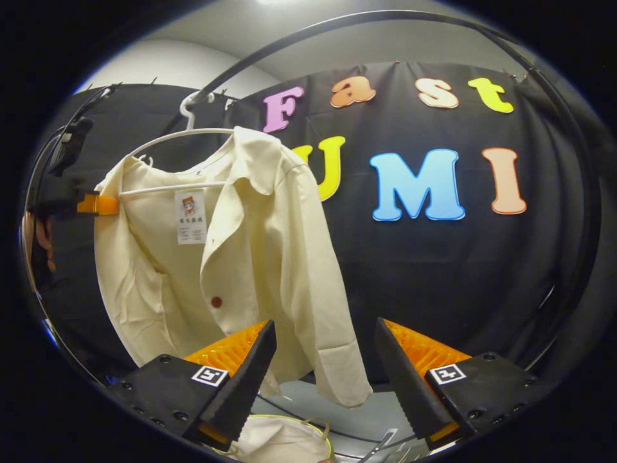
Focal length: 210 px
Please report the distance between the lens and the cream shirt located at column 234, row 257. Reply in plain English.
About 23.9 centimetres from the camera.

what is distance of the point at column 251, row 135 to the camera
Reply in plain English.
Its depth is about 24.8 centimetres.

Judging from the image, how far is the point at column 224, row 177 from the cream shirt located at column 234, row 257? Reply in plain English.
Approximately 13.2 centimetres.

